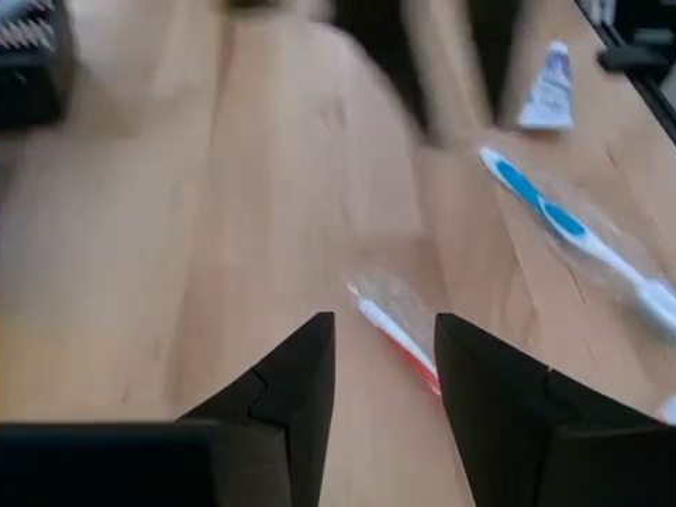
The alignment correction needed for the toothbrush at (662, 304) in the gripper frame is 0.15 m right and 0.05 m down.
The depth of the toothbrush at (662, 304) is 0.23 m.
